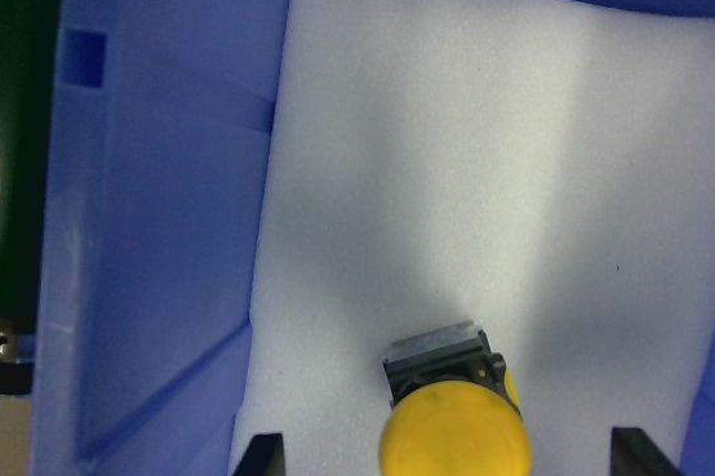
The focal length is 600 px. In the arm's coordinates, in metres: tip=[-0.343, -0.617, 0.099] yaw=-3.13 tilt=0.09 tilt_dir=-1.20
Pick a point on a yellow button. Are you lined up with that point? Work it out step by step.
Yellow button: at (453, 440)
Spot straight below the gripper: (444, 449)
Error right in the picture ≈ 0.003 m
Error up in the picture ≈ 0.004 m
Picture right, in the arm's axes = (cos(yaw), sin(yaw)) = (cos(-3.13), sin(-3.13)) = (-1.000, -0.012)
Picture up, in the arm's axes = (-sin(yaw), cos(yaw)) = (0.012, -1.000)
Move = error right × picture right + error up × picture up = 0.003 × (-1.000, -0.012) + 0.004 × (0.012, -1.000) = (-0.003, -0.004) m
New position = tip + move = (-0.343, -0.617) + (-0.003, -0.004) = (-0.346, -0.621) m
Distance to move = √((-0.003)² + (-0.004)²) = 0.005 m
Lined up (within 0.02 m)? 0.005 < 0.02, so yes
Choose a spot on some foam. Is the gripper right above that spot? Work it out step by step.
Foam: at (516, 159)
Spot straight below the gripper: (444, 449)
Error right in the picture ≈ 0.029 m
Error up in the picture ≈ 0.082 m
Picture right, in the arm's axes = (cos(yaw), sin(yaw)) = (cos(-3.13), sin(-3.13)) = (-1.000, -0.012)
Picture up, in the arm's axes = (-sin(yaw), cos(yaw)) = (0.012, -1.000)
Move = error right × picture right + error up × picture up = 0.029 × (-1.000, -0.012) + 0.082 × (0.012, -1.000) = (-0.028, -0.082) m
New position = tip + move = (-0.343, -0.617) + (-0.028, -0.082) = (-0.371, -0.699) m
Distance to move = √((-0.028)² + (-0.082)²) = 0.087 m
Lined up (within 0.02 m)? 0.087 ≥ 0.02, so no
